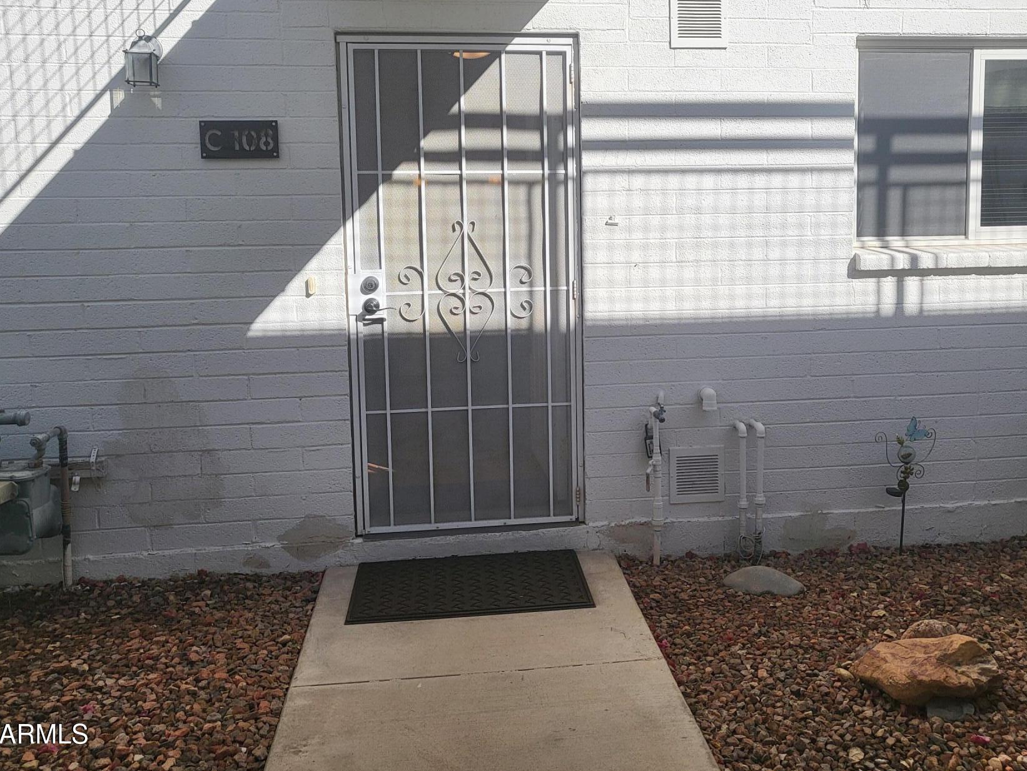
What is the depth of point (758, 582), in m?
3.696
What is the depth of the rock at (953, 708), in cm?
290.4
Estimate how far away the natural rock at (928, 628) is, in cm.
326.4
